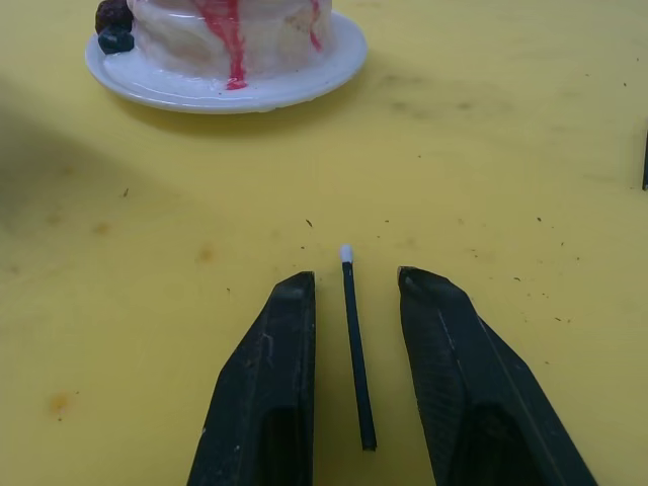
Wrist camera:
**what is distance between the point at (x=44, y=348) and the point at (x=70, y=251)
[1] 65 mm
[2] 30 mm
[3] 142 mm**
2

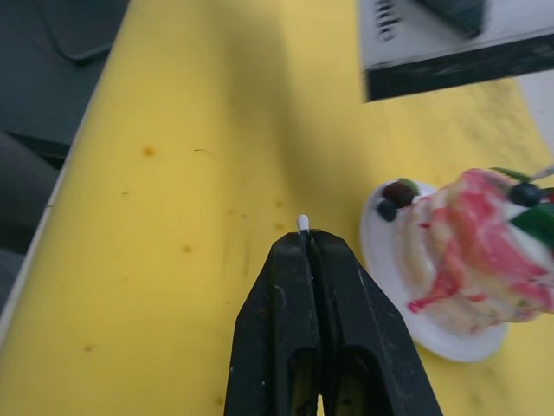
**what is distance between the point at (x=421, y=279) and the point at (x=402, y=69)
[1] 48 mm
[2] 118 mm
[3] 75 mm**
2

